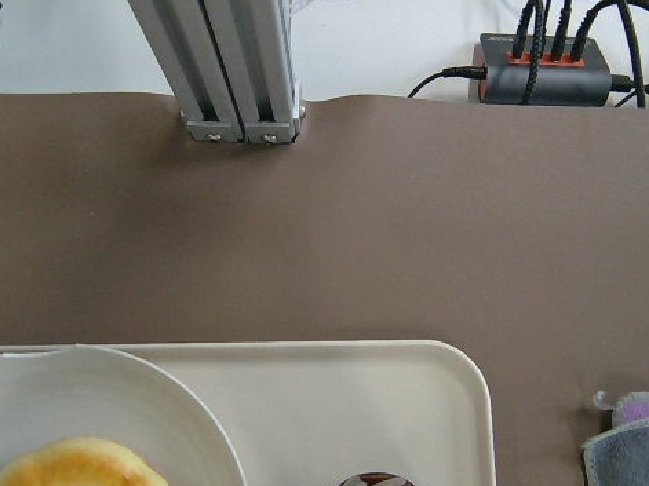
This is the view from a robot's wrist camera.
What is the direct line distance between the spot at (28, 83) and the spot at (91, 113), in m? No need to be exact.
0.16

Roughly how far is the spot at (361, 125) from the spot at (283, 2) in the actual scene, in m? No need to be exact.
0.12

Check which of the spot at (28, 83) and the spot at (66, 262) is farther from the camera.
spot at (28, 83)

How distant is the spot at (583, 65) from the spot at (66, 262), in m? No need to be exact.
0.39

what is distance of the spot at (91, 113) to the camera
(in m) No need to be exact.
0.40

